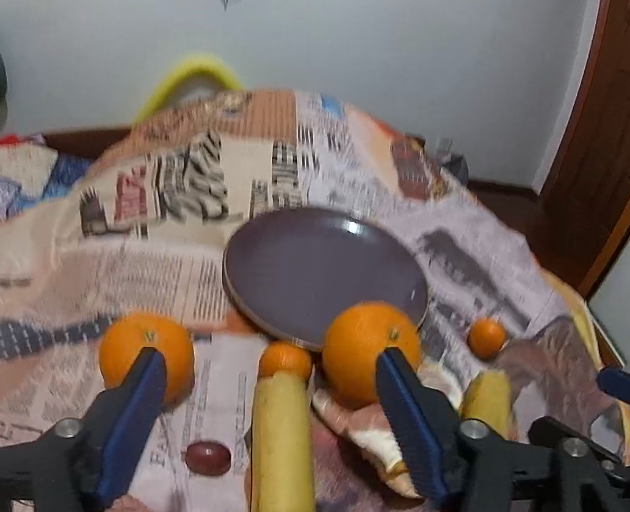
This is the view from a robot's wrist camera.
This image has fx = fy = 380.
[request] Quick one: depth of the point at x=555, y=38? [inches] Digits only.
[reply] 61.5
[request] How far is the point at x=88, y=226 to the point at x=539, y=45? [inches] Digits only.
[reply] 89.2
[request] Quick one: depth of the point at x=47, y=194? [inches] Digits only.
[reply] 27.7
